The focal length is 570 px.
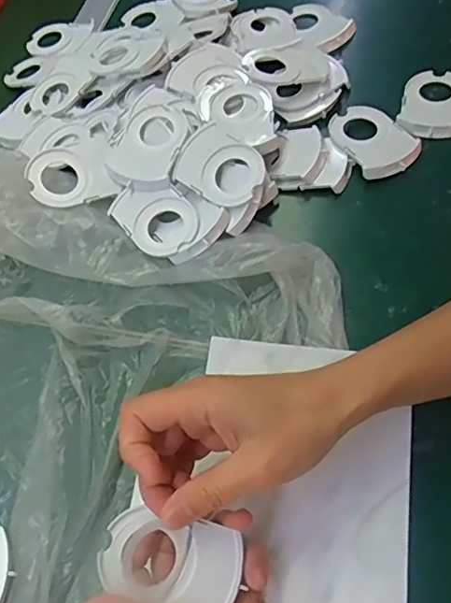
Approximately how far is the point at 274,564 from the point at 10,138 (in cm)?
45.2

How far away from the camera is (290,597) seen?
1.061 ft

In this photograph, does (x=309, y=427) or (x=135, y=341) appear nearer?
(x=309, y=427)

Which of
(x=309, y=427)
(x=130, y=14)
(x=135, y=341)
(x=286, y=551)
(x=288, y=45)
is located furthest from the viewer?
(x=130, y=14)

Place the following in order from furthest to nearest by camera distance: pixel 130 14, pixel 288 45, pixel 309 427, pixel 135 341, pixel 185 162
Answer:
pixel 130 14 > pixel 288 45 > pixel 185 162 > pixel 135 341 > pixel 309 427

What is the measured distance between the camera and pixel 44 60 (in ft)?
2.010

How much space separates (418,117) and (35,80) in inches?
14.71

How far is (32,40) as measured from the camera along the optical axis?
0.646 meters

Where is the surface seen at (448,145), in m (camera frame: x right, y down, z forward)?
(0.189, -0.131, 0.485)

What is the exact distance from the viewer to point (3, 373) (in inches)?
17.07

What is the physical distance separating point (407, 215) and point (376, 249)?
4.3 cm

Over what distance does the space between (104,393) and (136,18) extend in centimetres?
44.2

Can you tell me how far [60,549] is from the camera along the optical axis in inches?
13.79

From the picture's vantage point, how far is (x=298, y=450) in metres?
0.290

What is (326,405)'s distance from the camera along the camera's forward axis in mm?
300

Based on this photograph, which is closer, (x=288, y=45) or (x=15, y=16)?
(x=288, y=45)

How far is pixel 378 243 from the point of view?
440mm

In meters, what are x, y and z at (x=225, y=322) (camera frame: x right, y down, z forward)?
(0.000, 0.016, 0.427)

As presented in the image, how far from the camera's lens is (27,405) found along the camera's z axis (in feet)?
1.366

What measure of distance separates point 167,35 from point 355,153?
21.5cm

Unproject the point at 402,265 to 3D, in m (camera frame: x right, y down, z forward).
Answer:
(0.135, -0.027, 0.431)

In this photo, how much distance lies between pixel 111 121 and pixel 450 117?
293 millimetres
